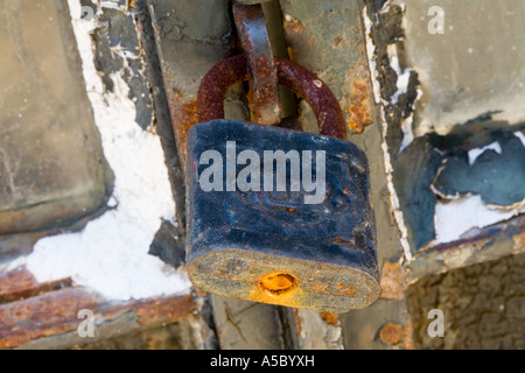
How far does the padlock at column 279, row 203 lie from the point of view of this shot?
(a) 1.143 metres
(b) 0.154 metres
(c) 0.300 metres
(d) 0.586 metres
c
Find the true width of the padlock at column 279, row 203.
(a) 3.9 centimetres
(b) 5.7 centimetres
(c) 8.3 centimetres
b
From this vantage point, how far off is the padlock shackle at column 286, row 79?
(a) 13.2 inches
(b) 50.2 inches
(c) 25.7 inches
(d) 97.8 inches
a
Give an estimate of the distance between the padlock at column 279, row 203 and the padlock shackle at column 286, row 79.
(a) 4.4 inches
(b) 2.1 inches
b
